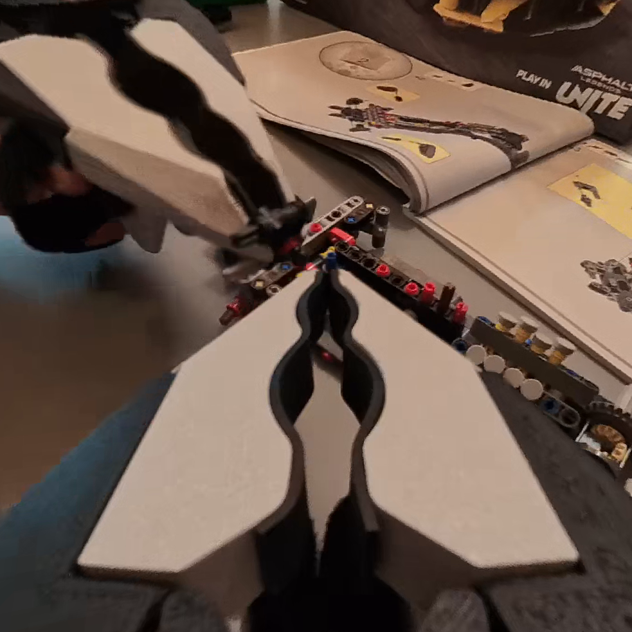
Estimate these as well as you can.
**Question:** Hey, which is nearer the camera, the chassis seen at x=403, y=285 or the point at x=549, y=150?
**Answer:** the chassis seen at x=403, y=285

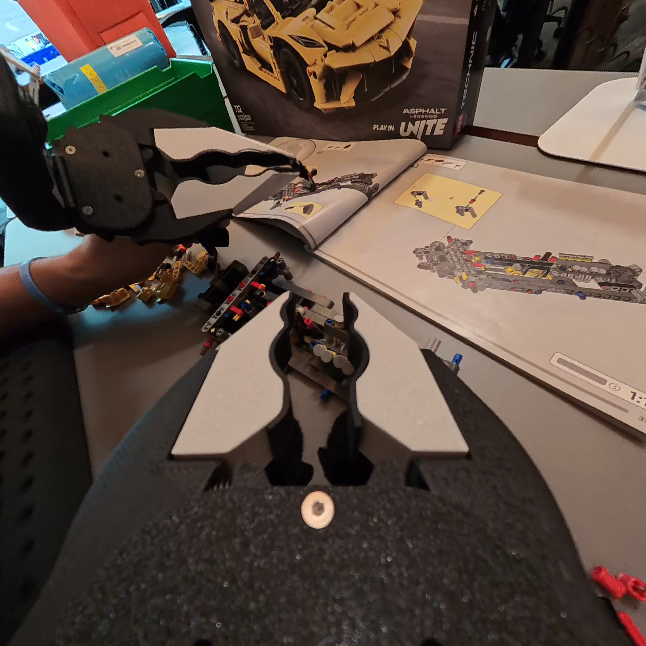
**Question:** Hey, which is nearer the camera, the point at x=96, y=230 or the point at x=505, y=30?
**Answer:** the point at x=96, y=230

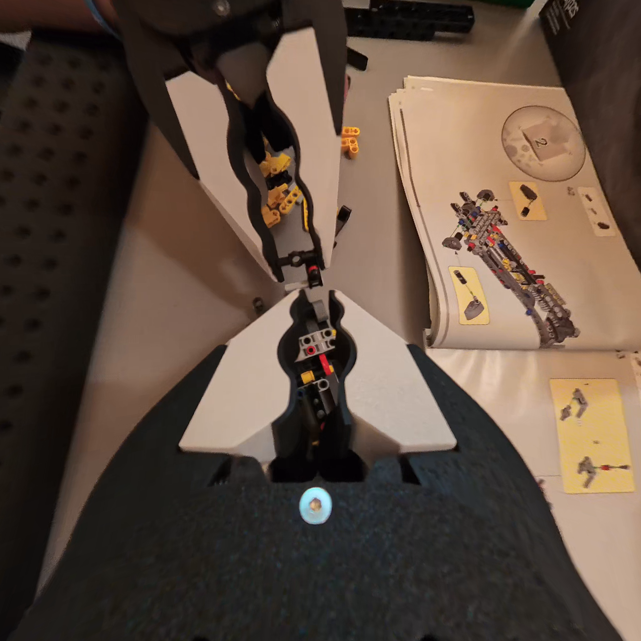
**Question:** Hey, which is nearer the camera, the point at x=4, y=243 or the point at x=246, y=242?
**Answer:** the point at x=246, y=242

